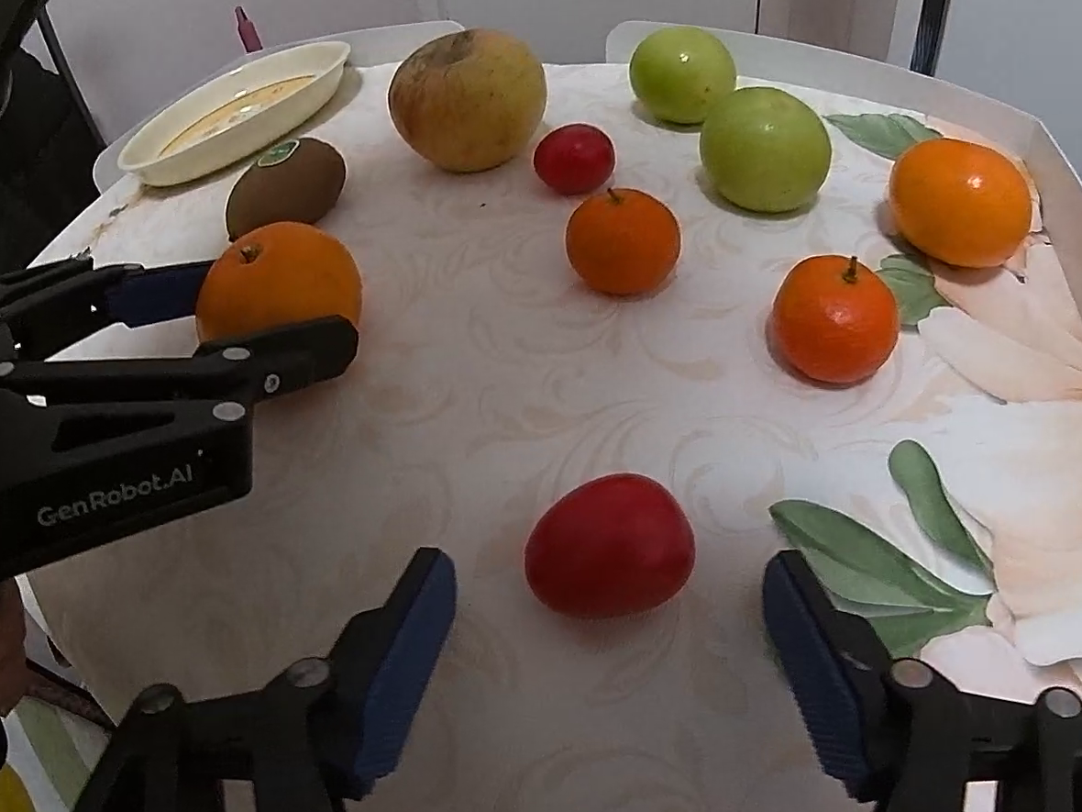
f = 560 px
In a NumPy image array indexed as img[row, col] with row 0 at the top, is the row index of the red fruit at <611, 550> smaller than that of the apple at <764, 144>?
no
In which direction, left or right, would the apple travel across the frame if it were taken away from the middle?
right
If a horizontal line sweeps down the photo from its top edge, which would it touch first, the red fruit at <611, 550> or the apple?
the apple
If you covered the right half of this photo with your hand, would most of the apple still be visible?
no
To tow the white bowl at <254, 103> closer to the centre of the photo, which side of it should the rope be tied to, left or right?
right
